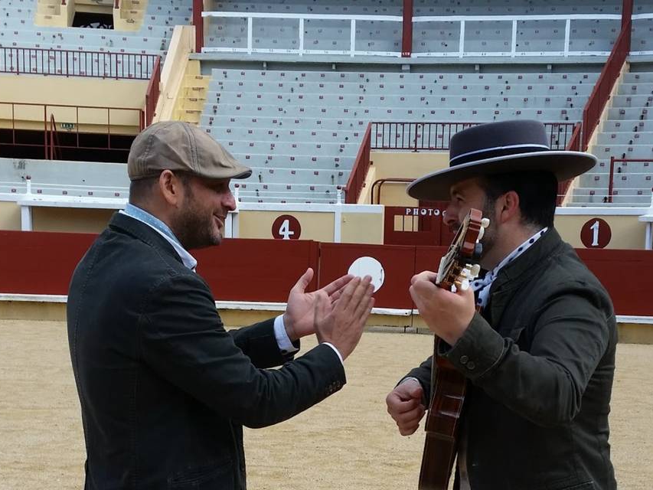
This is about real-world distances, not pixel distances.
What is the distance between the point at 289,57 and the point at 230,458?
18.1 m

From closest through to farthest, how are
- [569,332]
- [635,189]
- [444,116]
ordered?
1. [569,332]
2. [635,189]
3. [444,116]

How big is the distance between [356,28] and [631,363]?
561 inches

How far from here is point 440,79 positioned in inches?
716

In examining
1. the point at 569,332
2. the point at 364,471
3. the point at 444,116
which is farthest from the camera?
the point at 444,116

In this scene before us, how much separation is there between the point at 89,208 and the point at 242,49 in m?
8.23

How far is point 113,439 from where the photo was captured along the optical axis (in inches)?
62.5

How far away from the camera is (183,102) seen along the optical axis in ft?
59.0

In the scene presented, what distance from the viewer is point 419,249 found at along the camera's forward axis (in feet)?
35.5

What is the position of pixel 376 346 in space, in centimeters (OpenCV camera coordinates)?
(63, 129, 910)

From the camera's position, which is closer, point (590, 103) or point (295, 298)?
point (295, 298)

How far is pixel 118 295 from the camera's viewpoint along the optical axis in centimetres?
153

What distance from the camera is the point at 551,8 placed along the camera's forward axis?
67.3 feet

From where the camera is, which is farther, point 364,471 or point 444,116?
point 444,116

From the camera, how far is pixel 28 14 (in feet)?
67.2

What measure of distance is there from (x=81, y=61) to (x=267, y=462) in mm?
16338

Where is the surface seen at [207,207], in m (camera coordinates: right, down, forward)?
(-0.28, -0.09, 1.69)

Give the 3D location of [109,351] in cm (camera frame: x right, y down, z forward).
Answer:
(-47, 23, 155)

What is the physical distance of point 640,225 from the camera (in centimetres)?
1202

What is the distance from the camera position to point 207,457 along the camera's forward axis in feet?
5.22

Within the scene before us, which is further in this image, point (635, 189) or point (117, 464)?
point (635, 189)

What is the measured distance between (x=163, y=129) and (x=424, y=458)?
3.16 ft

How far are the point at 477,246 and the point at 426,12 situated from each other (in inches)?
822
